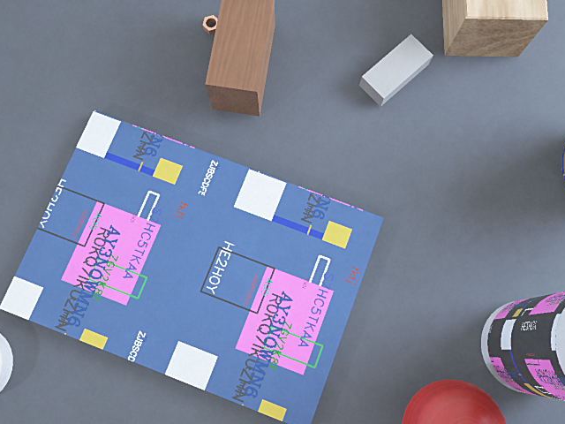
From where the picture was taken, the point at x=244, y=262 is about 46.5 cm away.
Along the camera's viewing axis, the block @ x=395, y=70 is 49.2 cm out.
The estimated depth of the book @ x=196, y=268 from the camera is 46.4 cm.
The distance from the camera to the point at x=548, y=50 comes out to 51.5 cm.
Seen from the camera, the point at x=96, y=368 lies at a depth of 45.9 cm.
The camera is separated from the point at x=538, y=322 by 36.6 cm.
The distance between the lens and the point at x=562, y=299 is 35.4 cm.
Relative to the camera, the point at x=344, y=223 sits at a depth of 47.2 cm.
